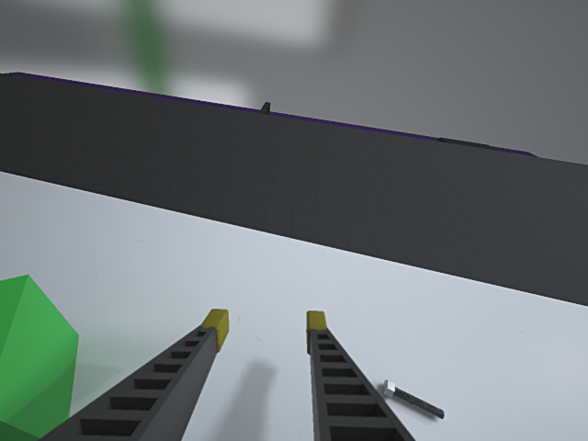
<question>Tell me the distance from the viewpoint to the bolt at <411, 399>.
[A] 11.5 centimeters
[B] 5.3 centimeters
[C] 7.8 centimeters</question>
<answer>A</answer>
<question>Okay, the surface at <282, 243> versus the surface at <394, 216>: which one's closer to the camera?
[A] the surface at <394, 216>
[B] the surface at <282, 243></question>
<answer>B</answer>
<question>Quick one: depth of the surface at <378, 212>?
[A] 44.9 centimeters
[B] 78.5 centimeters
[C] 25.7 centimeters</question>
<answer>C</answer>
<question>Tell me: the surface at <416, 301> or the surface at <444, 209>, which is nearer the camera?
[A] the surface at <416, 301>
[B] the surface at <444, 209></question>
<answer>A</answer>
